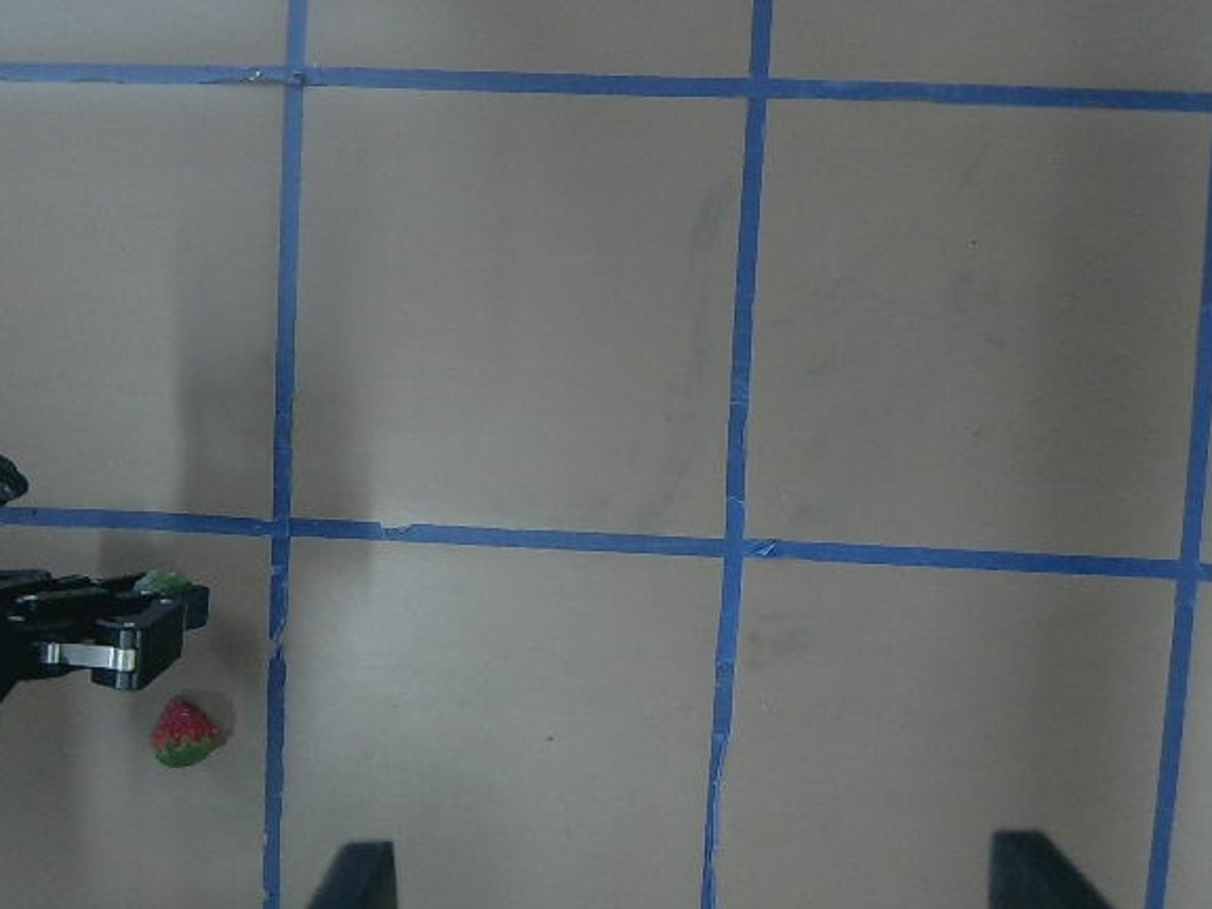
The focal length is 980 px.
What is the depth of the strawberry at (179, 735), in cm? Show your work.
Physical size ≈ 3.2 cm
Edges: (160, 716), (203, 759)
Size in pixels = √((203 - 160)² + (759 - 716)²) = 61 px
Distance from the camera = focal length · physical size / size in pixels = 980 · 3.2 / 61 = 51.4 cm
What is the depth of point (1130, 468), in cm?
50.8
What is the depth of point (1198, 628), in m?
0.512
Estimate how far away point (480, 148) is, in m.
0.512
